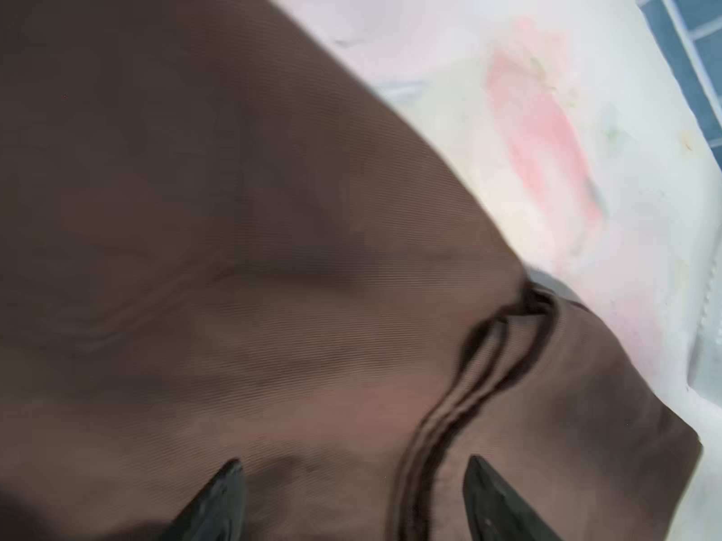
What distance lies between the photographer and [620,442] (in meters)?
0.27

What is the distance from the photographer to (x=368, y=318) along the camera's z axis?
15.5 centimetres

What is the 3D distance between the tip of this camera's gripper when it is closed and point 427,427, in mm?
97

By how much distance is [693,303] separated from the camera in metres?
0.40

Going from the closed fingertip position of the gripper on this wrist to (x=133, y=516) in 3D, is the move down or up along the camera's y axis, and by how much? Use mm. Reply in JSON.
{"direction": "down", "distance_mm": 34}

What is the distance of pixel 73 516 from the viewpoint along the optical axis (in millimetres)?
104

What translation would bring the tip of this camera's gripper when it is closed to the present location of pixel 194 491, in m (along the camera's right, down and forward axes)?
(-0.069, 0.031, 0.033)

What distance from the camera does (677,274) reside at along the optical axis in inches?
14.75

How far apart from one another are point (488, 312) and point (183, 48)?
0.20 meters

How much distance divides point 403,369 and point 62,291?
0.491ft

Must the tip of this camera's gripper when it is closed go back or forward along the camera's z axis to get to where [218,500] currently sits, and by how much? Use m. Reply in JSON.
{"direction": "back", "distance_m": 0.020}

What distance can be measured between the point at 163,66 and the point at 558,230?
0.29 metres

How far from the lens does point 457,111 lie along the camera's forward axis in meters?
0.21

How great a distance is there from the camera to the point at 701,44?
340 mm

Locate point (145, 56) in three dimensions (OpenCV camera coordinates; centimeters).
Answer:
(-8.2, -7.6, 12.0)

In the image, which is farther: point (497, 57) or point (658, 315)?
point (658, 315)

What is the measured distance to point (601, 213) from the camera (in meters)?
0.29

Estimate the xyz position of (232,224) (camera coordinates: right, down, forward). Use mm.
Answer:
(-56, -18, 132)

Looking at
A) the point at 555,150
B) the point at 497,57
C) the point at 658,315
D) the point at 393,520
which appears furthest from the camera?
the point at 658,315

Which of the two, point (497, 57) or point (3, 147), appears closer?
point (3, 147)

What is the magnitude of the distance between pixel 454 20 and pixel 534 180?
0.393 ft

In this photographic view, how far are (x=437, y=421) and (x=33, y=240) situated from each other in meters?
0.20

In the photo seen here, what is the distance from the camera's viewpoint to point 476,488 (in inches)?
3.12

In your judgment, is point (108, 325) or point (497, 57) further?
point (497, 57)

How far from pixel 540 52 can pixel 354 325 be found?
0.25 meters

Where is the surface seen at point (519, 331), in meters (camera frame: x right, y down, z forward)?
(0.103, 0.038, 0.199)

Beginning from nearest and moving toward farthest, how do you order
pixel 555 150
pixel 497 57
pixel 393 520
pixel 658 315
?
pixel 393 520, pixel 497 57, pixel 555 150, pixel 658 315
